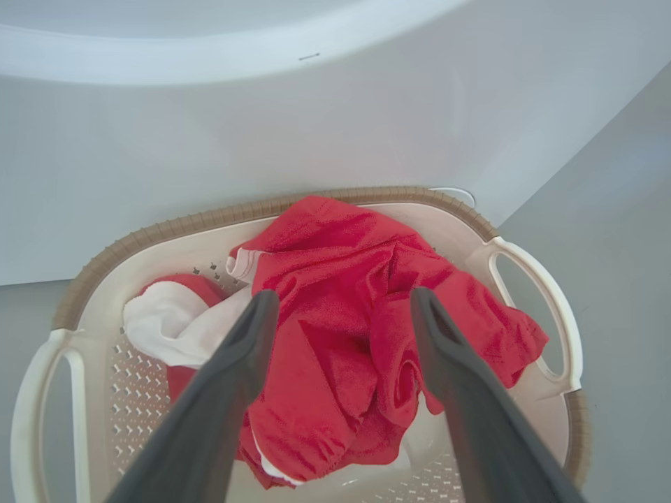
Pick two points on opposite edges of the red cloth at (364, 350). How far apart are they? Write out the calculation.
True size ≈ 15.3 cm
Endpoints: (281, 216), (410, 423)
Size in pixels = √((410 − 281)² + (423 − 216)²) = 244 px
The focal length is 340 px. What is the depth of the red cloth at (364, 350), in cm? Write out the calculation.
Depth = focal length × true size ÷ size in pixels = 340 × 15.3 ÷ 244 = 21.3 cm
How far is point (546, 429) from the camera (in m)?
0.220
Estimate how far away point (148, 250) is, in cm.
21.2
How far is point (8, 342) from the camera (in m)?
0.286
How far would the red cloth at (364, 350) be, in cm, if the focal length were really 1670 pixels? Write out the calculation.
Depth = focal length × true size ÷ size in pixels = 1670 × 15.3 ÷ 244 = 104.7 cm
